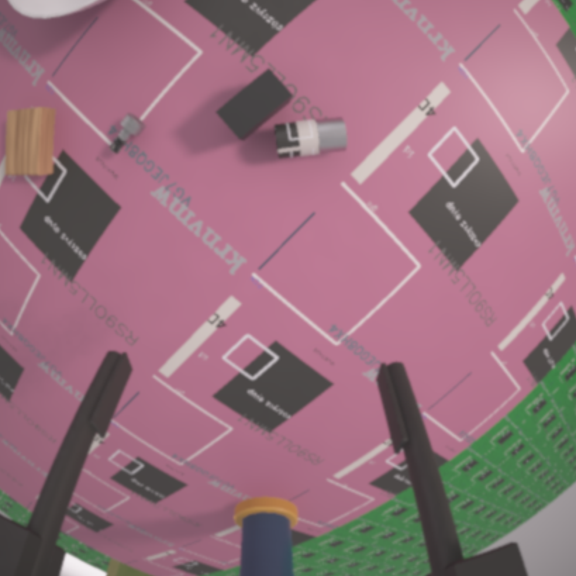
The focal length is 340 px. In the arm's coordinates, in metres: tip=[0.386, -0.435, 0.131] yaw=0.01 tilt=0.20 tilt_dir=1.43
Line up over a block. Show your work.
Block: pixel (255, 104)
Where the gripper would land: (262, 247)
Gap right in the image ≈ -0.006 m
Gap up in the image ≈ 0.107 m
Image right, in the arm's axes = (cos(yaw), sin(yaw)) = (cos(0.01), sin(0.01)) = (1.000, 0.010)
Image up, in the arm's axes = (-sin(yaw), cos(yaw)) = (-0.010, 1.000)
Move = gap right × image right + gap up × image up = -0.006 × (1.000, 0.010) + 0.107 × (-0.010, 1.000) = (-0.007, 0.107) m
Target = tip + move = (0.386, -0.435) + (-0.007, 0.107) = (0.379, -0.328) m
Distance to move = √((-0.007)² + 0.107²) = 0.107 m
Lined up before moving (within 0.02 m)? 0.107 ≥ 0.02, so no
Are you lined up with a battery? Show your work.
Battery: pixel (310, 137)
Where the gripper would land: (262, 247)
Gap right in the image ≈ 0.032 m
Gap up in the image ≈ 0.087 m
Image right, in the arm's axes = (cos(yaw), sin(yaw)) = (cos(0.01), sin(0.01)) = (1.000, 0.010)
Image up, in the arm's axes = (-sin(yaw), cos(yaw)) = (-0.010, 1.000)
Move = gap right × image right + gap up × image up = 0.032 × (1.000, 0.010) + 0.087 × (-0.010, 1.000) = (0.031, 0.087) m
Target = tip + move = (0.386, -0.435) + (0.031, 0.087) = (0.417, -0.348) m
Distance to move = √(0.031² + 0.087²) = 0.092 m
Lined up (within 0.02 m)? 0.092 ≥ 0.02, so no
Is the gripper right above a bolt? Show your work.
Bolt: pixel (126, 134)
Where the gripper would land: (262, 247)
Gap right in the image ≈ -0.107 m
Gap up in the image ≈ 0.091 m
Image right, in the arm's axes = (cos(yaw), sin(yaw)) = (cos(0.01), sin(0.01)) = (1.000, 0.010)
Image up, in the arm's axes = (-sin(yaw), cos(yaw)) = (-0.010, 1.000)
Move = gap right × image right + gap up × image up = -0.107 × (1.000, 0.010) + 0.091 × (-0.010, 1.000) = (-0.108, 0.090) m
Target = tip + move = (0.386, -0.435) + (-0.108, 0.090) = (0.278, -0.345) m
Distance to move = √((-0.108)² + 0.090²) = 0.141 m
Lined up (within 0.02 m)? 0.141 ≥ 0.02, so no
